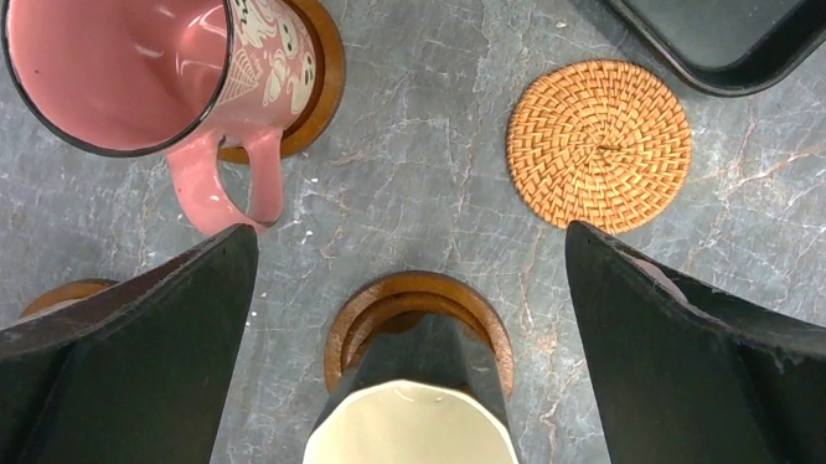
> Left or right of the claw is the bare woven orange coaster at column 599, row 144? Reply in plain English.
I'm going with right.
> how far do the fingers have to go forward to get to the brown coaster at column 324, row 67
Answer in m. Reply in plain English.
0.151 meters along the approach axis.
> What is the distance between the camera and the bare woven orange coaster at column 599, row 144, in m? Reply in plain English.
Depth: 0.294 meters.
> Would a move to the left bring the gripper in line with the pink cup at column 117, row 30? Write 1 for yes and 0 for no.
1
